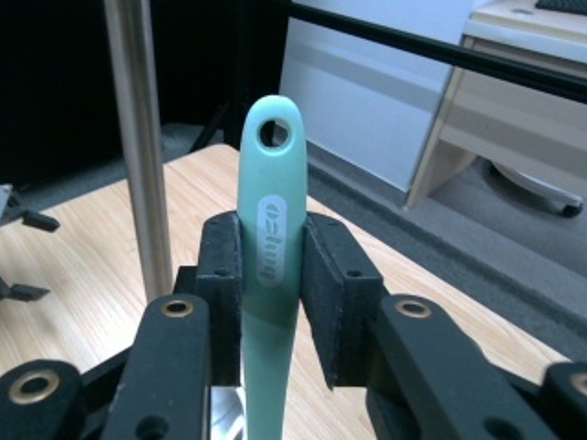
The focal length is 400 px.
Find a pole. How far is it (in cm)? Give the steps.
Position in the image: (136, 138)
Opposite edges: (124, 151), (160, 146)
Apparent span = sqrt((160 - 124)^2 + (151 - 146)^2) = 36 px
Physical span ≈ 1.6 cm
Depth = focal length * physical span / apparent span = 400 * 1.6 / 36 = 17.8 cm
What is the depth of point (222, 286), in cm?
7.5
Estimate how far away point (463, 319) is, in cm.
49.3
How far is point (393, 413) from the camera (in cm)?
6.6
